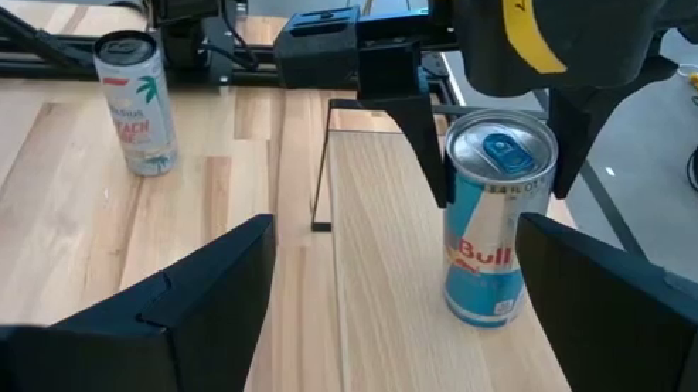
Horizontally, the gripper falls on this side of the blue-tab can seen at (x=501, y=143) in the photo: left
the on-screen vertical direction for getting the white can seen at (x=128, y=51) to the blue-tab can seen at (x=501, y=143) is down
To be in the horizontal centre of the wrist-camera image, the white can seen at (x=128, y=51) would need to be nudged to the right.
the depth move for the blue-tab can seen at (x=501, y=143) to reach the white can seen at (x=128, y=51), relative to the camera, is farther
